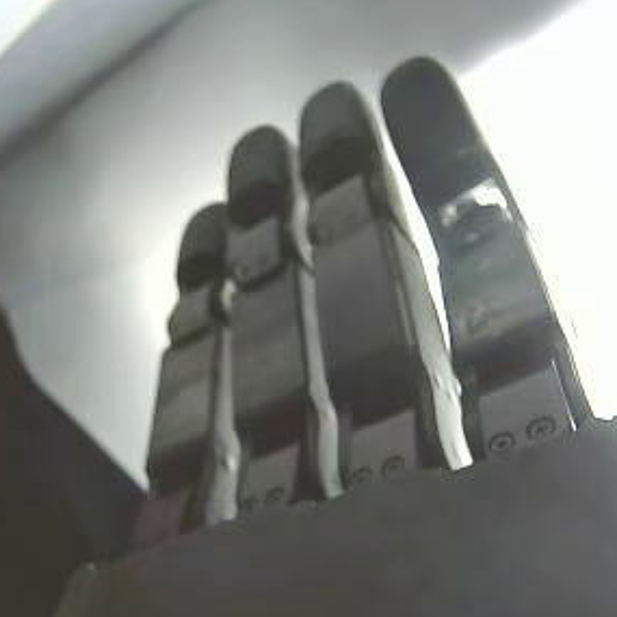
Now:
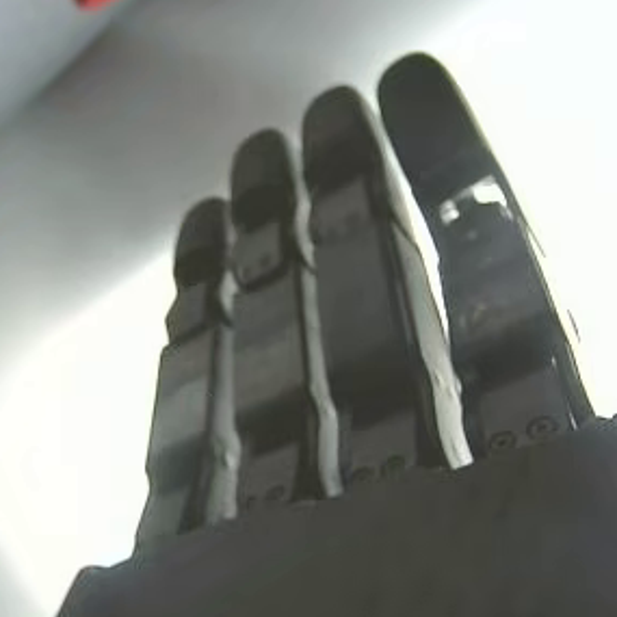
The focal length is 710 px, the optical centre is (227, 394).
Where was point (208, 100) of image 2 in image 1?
out of view
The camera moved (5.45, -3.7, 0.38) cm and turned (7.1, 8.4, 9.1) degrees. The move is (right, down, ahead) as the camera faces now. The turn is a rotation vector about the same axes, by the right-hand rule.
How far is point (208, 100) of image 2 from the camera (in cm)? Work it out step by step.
Same point in image 1: out of view, so can't triangulate
Depth ≈ 34.2 cm
